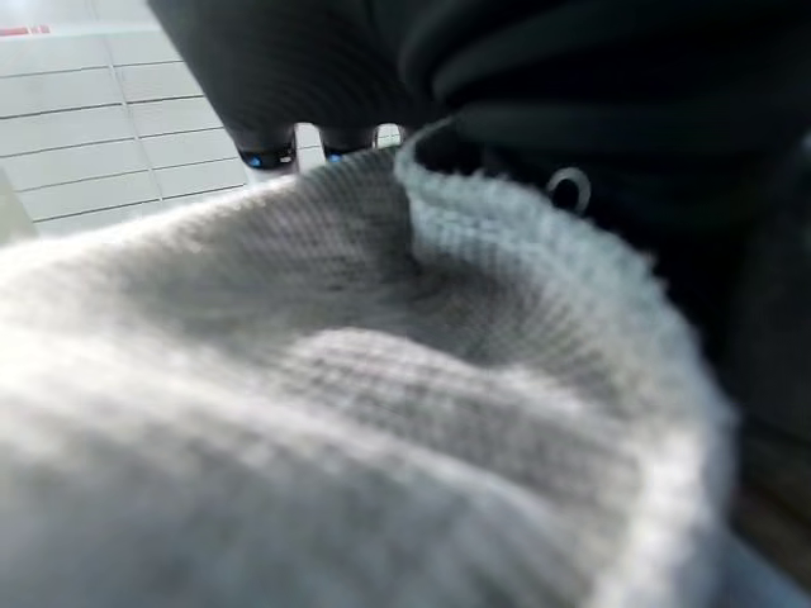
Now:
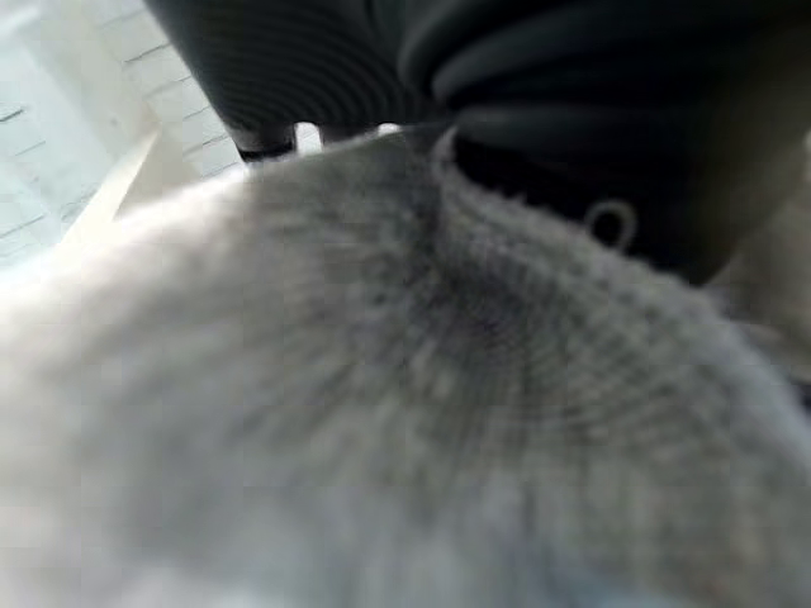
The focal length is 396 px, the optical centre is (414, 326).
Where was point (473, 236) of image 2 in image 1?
moved
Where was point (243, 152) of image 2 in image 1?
on the gripper
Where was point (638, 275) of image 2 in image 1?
moved
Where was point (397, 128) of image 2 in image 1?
on the gripper
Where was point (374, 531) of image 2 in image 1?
out of view
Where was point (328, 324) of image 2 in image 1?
moved
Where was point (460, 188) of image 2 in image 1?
moved
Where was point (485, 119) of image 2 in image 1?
on the gripper
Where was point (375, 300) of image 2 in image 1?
moved
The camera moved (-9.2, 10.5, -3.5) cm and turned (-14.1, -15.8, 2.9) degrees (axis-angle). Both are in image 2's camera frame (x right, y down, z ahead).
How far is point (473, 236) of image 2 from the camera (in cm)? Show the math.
Match in image 1: it moved, so can't triangulate
Depth ≈ 7.0 cm
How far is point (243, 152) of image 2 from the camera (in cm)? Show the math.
Match in image 1: it moves with the camera, so can't triangulate
Depth ≈ 10.7 cm
